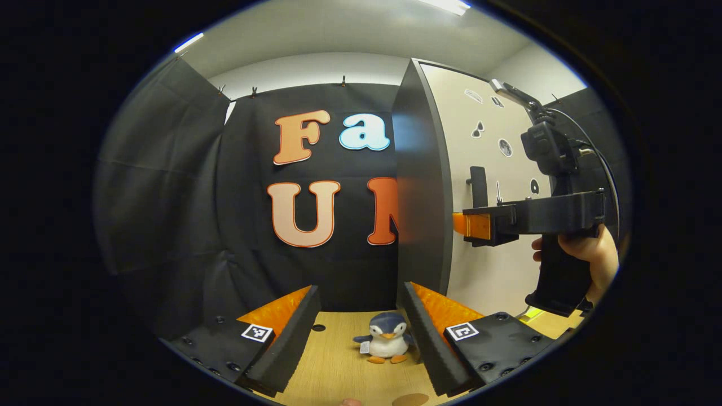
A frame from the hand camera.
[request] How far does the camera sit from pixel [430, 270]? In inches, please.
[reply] ~12.2 inches
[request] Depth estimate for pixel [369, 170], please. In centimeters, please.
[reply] ~73.2 centimeters
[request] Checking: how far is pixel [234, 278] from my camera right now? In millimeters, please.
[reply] ~611 millimeters
